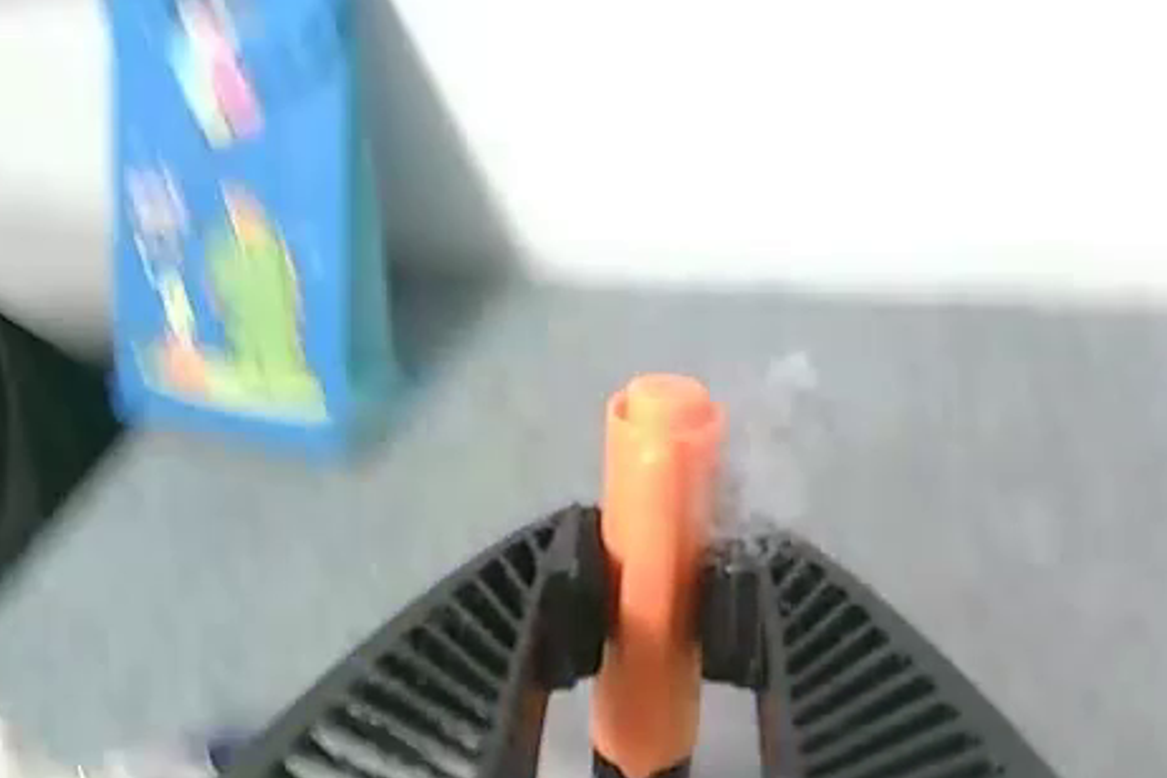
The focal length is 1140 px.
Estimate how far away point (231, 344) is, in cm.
66.9
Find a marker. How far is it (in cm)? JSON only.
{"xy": [663, 435], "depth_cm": 11.7}
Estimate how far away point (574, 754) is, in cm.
45.4
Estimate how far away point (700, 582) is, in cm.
12.5
